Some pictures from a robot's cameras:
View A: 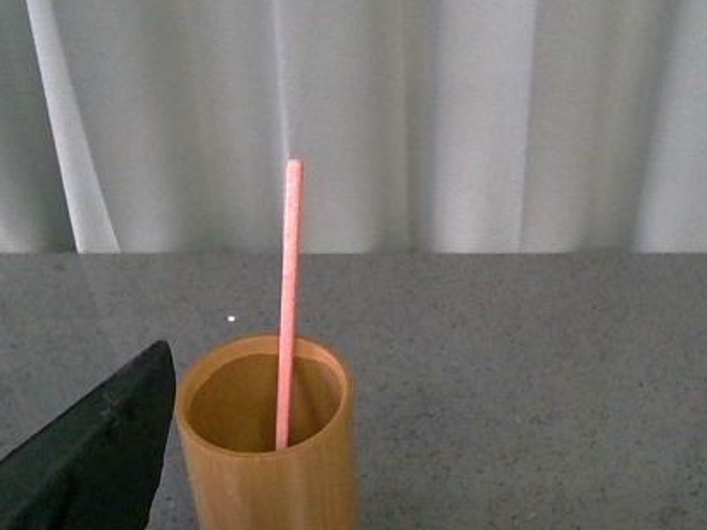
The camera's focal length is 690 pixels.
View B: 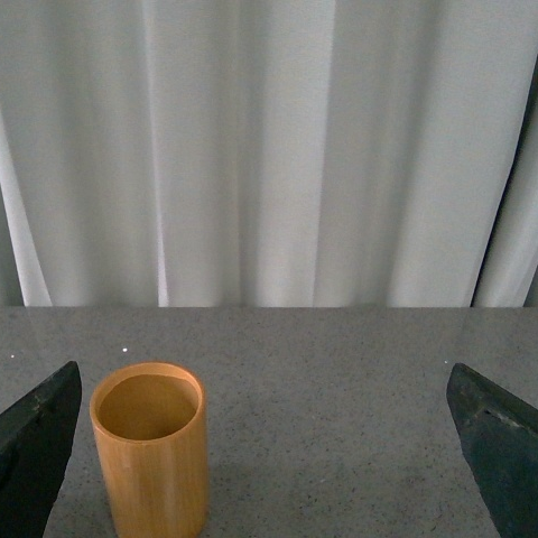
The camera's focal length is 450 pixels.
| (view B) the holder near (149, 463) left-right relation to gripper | left |
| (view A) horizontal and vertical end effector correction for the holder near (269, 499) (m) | 0.059 left and 0.189 down |
